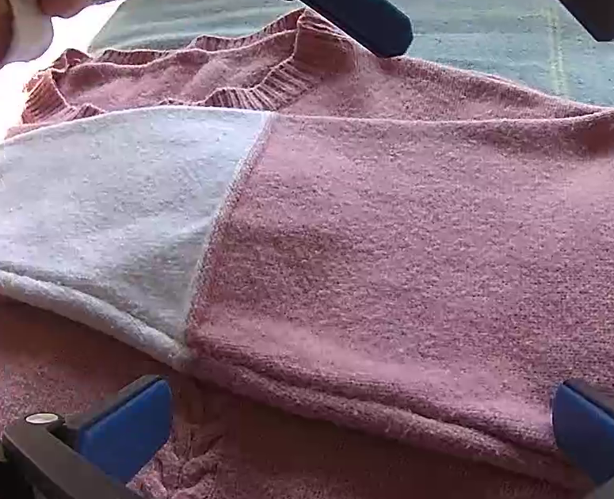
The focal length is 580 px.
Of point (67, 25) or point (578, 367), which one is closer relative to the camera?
point (578, 367)

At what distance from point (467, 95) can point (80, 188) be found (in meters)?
0.176

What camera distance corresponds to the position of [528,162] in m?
0.215

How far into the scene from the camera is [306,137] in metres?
0.241

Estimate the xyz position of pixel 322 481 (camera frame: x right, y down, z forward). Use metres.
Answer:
(0.003, 0.063, 0.153)

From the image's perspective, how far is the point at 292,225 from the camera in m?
0.202

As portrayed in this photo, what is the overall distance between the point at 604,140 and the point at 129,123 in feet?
0.678

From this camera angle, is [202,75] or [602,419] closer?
[602,419]

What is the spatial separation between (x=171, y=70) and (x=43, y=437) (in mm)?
266

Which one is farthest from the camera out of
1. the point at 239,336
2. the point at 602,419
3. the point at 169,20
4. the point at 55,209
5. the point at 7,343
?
the point at 169,20

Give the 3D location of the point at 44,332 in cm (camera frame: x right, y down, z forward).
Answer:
(-9.8, 3.0, 20.3)

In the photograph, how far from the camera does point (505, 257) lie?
0.615 feet

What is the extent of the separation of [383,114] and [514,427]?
162 mm

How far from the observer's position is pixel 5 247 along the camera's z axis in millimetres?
228

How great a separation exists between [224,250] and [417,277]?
64 mm

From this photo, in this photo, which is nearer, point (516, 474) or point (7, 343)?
point (516, 474)

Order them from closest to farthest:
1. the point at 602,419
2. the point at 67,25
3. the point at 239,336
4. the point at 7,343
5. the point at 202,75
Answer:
the point at 602,419 < the point at 239,336 < the point at 7,343 < the point at 202,75 < the point at 67,25

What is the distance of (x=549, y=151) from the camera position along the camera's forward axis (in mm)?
217

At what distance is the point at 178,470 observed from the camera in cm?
16.1

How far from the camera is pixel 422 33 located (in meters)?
0.312

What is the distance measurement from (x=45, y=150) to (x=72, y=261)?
94mm

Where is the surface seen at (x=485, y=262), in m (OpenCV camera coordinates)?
(0.058, 0.004, 0.188)

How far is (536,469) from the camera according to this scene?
134 millimetres
